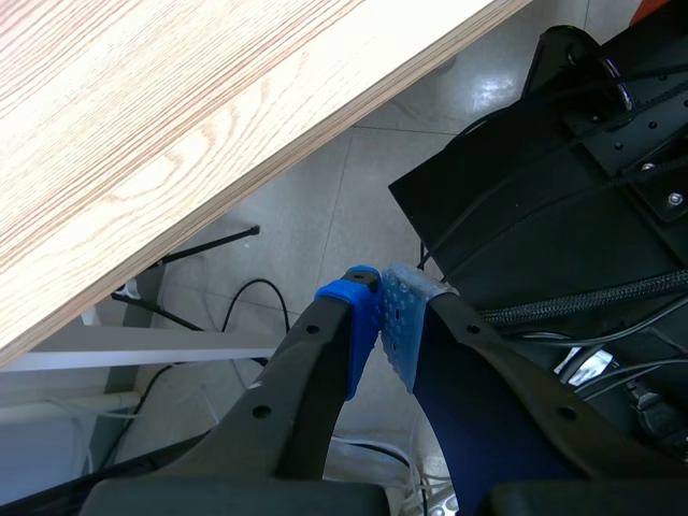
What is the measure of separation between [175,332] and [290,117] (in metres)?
0.436

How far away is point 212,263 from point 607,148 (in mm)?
889

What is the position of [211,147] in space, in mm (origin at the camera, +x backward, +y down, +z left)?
(-193, -55, 63)

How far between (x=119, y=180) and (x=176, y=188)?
35 millimetres

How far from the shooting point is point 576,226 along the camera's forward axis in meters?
0.353

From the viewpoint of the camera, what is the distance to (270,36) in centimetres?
19.4

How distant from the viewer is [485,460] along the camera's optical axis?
78 mm

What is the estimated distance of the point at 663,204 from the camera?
0.328m

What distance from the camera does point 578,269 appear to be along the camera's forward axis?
348 mm

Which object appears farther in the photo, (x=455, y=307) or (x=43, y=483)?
(x=43, y=483)

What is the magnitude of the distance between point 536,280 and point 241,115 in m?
0.278

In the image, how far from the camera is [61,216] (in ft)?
0.699

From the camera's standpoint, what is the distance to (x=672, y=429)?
29.4 cm

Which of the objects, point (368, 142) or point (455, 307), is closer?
point (455, 307)

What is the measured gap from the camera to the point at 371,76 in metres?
0.176

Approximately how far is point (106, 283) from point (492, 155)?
0.327 metres

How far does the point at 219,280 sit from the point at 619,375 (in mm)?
882

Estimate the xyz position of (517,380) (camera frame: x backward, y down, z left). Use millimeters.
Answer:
(-71, 19, -29)

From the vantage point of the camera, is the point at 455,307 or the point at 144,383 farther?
the point at 144,383

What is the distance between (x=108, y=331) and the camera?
1.423 ft

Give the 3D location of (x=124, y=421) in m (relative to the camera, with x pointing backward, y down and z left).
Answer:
(-1.032, 0.383, 0.550)

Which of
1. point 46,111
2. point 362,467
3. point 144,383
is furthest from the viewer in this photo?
point 144,383

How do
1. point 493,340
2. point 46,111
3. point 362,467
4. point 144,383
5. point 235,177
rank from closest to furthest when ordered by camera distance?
point 493,340
point 235,177
point 46,111
point 362,467
point 144,383
